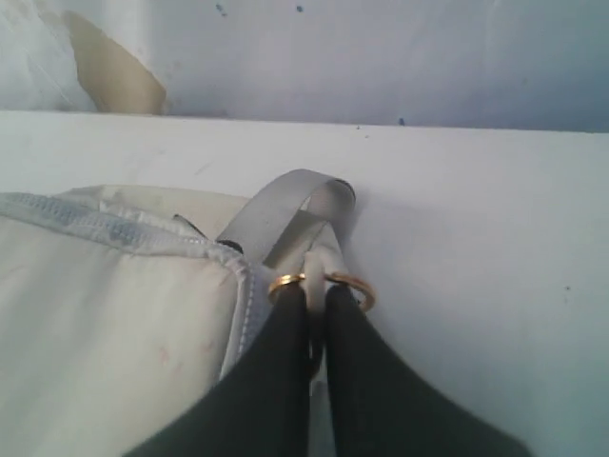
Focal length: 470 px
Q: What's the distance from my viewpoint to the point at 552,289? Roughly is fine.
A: Somewhere near 29 cm.
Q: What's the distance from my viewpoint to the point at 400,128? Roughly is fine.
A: Somewhere near 43 cm.
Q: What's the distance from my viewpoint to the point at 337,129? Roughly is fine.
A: Somewhere near 44 cm.
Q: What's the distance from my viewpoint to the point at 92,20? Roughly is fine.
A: Somewhere near 49 cm.
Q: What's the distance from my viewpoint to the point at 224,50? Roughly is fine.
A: Somewhere near 47 cm.
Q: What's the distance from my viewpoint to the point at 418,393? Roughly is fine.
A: Somewhere near 7 cm.
